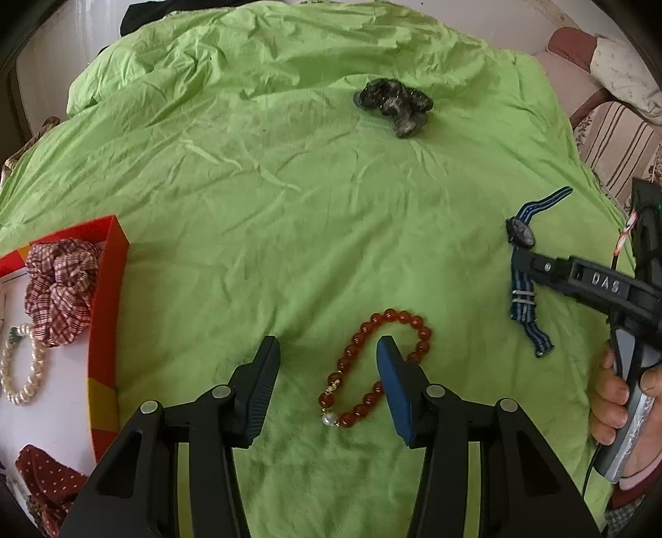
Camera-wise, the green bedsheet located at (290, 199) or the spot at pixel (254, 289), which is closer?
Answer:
the spot at pixel (254, 289)
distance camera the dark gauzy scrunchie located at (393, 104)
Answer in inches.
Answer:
9.3 in
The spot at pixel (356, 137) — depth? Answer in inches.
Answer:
9.7 in
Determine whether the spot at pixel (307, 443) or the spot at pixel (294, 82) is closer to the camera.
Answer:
the spot at pixel (307, 443)
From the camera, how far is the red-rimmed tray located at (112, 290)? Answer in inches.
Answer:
4.5 in
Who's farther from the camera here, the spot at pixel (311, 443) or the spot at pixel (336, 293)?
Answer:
the spot at pixel (336, 293)
